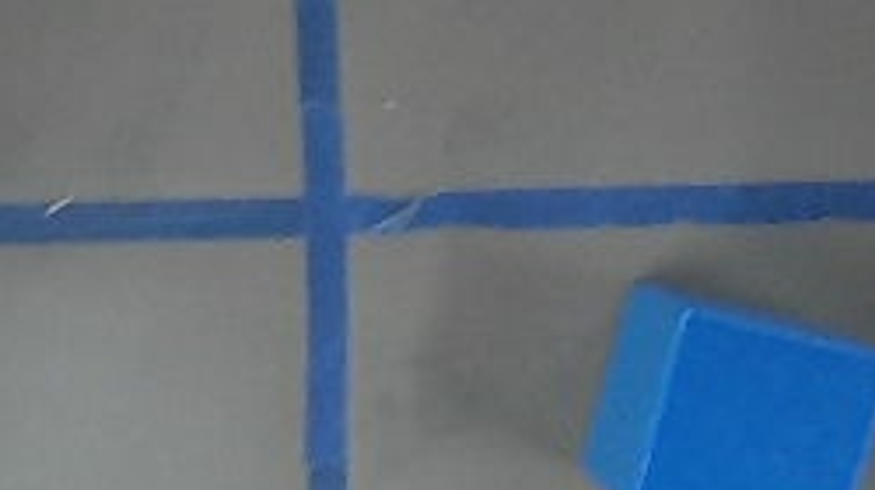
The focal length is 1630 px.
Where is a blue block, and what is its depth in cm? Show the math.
Pixel: (740, 414)
Opposite edges: (603, 390), (866, 463)
Size in pixels = sqrt((866 - 603)**2 + (463 - 390)**2) = 273 px
True size ~ 6.2 cm
Distance = focal length * true size / size in pixels = 1630 * 6.2 / 273 = 37.0 cm
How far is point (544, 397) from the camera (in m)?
0.401
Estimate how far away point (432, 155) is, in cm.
38.8
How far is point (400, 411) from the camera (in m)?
0.401
